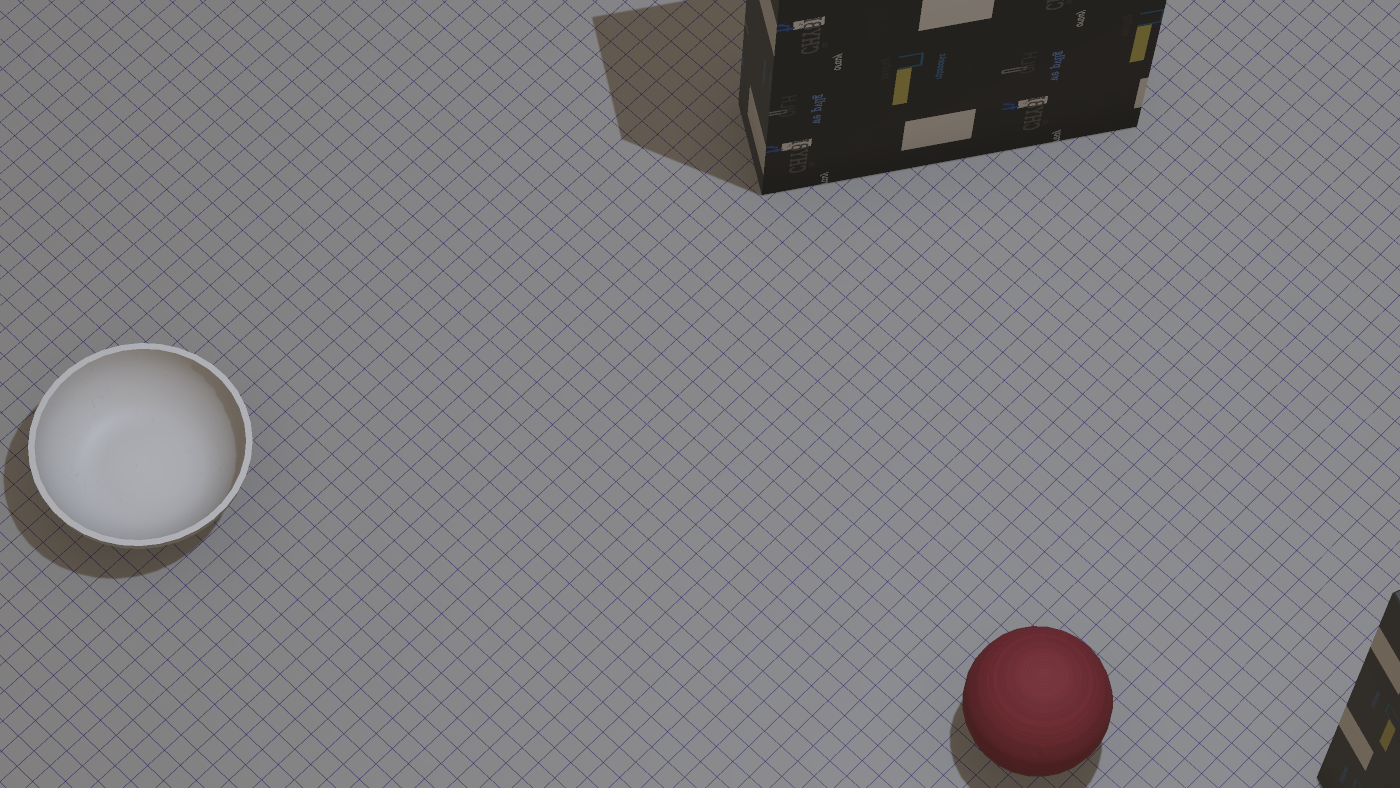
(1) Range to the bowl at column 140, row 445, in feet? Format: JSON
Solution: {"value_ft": 7.4}
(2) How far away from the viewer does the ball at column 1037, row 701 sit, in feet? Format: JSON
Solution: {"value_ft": 7.0}
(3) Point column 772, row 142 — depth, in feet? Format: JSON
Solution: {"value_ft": 7.4}
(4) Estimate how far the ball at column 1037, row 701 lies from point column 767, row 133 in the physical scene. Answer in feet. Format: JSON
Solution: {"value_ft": 1.0}
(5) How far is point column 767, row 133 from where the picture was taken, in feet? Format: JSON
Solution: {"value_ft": 7.4}
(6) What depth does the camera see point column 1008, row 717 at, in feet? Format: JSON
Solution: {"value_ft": 7.0}
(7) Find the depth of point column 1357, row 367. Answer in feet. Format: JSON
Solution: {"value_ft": 7.5}
